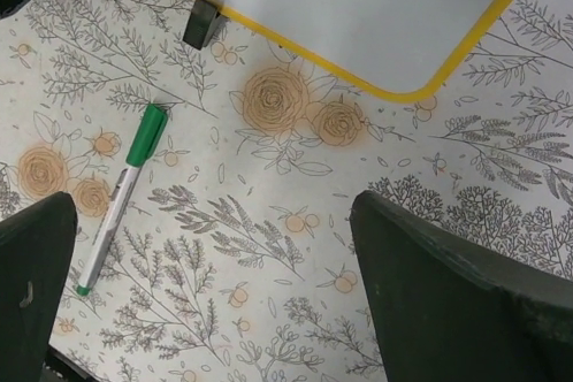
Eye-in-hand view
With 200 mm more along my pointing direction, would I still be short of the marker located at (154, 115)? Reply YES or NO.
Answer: NO
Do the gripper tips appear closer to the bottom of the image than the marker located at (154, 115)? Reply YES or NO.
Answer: YES.
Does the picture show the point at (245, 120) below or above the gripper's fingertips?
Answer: In the picture, the point at (245, 120) is above the gripper's fingertips.
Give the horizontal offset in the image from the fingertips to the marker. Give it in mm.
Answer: 38 mm left to line up with the marker.
